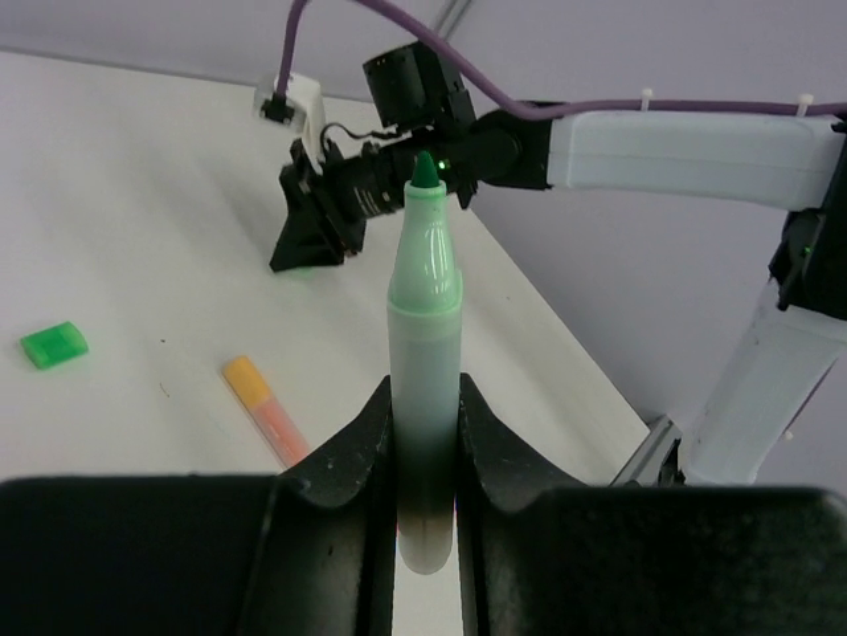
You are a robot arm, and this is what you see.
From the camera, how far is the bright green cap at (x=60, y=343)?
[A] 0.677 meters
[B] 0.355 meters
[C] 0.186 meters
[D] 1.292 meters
B
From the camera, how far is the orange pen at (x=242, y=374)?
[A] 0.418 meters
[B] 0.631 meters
A
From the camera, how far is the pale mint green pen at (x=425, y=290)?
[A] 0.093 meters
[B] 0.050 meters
A
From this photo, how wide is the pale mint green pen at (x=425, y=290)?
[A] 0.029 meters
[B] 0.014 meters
B
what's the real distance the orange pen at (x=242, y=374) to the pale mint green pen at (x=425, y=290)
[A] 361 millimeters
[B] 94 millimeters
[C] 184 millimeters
A
